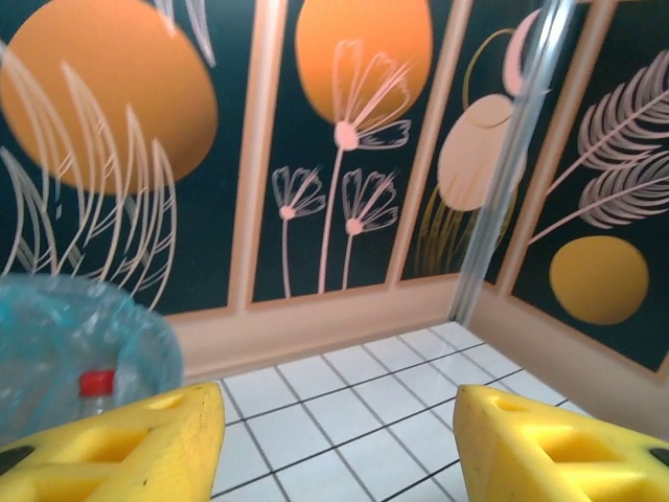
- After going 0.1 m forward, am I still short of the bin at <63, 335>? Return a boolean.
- true
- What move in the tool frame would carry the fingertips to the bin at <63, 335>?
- You'd move 22.1 cm to the left, 13.5 cm down and 19.9 cm forward.
